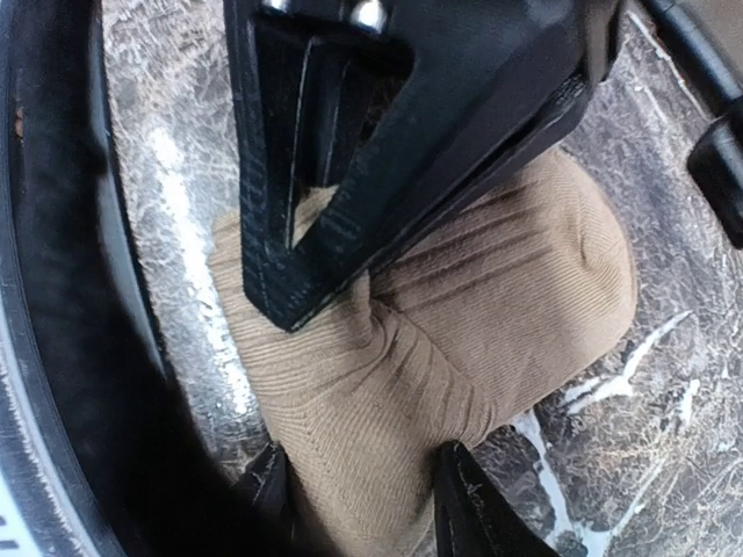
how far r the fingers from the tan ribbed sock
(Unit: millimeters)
About 40 millimetres.

